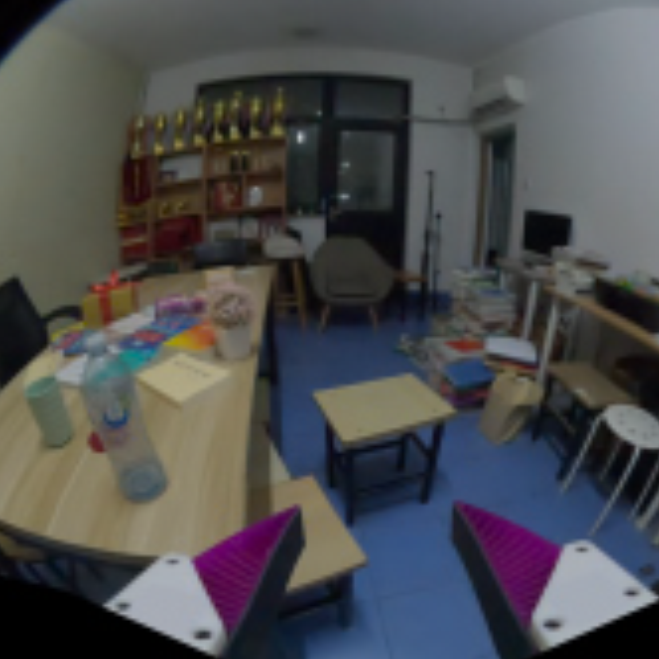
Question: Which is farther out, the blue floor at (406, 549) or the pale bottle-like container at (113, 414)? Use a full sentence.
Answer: Comparing the blue floor at (406, 549) with the pale bottle-like container at (113, 414), the object at greater depth is the blue floor.

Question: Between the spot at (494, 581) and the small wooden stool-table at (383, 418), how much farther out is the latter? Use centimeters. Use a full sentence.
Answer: Relative to the camera, the small wooden stool-table at (383, 418) is deeper than the spot at (494, 581) by 99.6 cm.

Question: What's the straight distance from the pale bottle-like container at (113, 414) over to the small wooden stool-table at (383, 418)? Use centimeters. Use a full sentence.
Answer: The distance from the pale bottle-like container at (113, 414) to the small wooden stool-table at (383, 418) is 87.7 cm.

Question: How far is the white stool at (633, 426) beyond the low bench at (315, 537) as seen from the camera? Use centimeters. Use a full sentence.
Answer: Along the optical axis, the white stool at (633, 426) is offset behind the low bench at (315, 537) by 23.4 cm.

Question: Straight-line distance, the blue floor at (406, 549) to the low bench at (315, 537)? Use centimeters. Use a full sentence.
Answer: Measured in 3D, the distance from the blue floor at (406, 549) to the low bench at (315, 537) is 61.9 cm.

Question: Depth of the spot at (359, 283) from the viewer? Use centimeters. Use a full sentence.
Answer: The range from the camera to the spot at (359, 283) is 301.4 cm.

